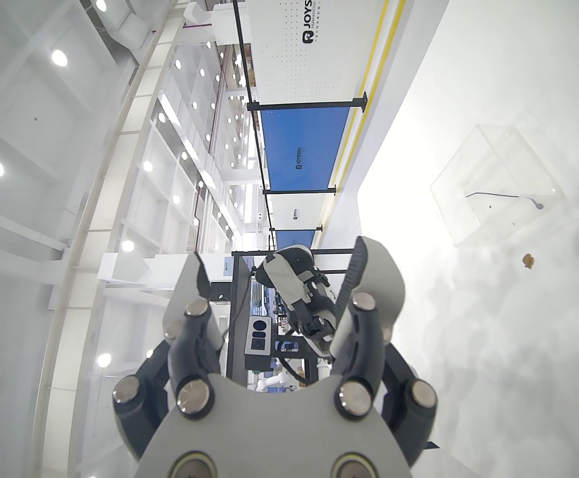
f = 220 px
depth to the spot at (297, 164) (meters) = 2.506
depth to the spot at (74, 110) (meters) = 2.682
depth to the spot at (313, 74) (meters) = 1.528
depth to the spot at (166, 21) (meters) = 4.092
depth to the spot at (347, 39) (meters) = 1.312
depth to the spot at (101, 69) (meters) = 3.065
